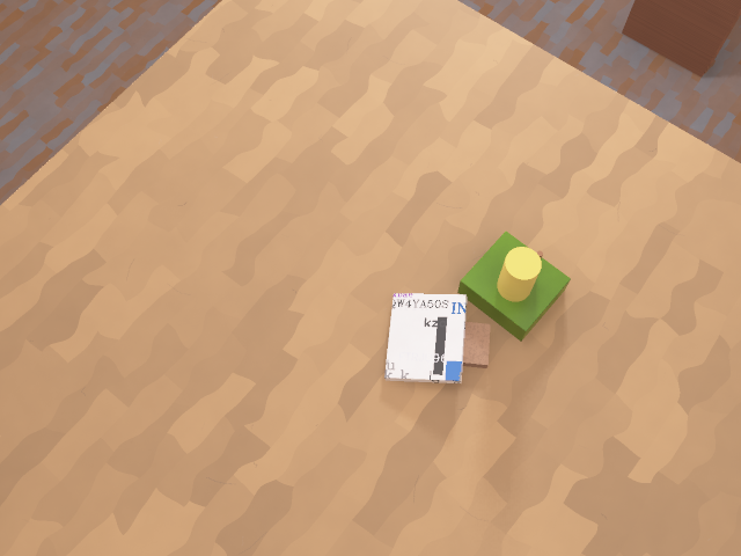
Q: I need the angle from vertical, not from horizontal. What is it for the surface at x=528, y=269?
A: 90 degrees
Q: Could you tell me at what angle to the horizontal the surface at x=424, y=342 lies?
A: 12 degrees
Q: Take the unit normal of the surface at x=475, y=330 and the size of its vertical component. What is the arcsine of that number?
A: 90 degrees
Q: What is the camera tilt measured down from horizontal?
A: 66 degrees
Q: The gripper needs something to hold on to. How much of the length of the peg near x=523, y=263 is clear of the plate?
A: 5.1 centimetres
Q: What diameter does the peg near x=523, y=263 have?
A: 3.2 centimetres
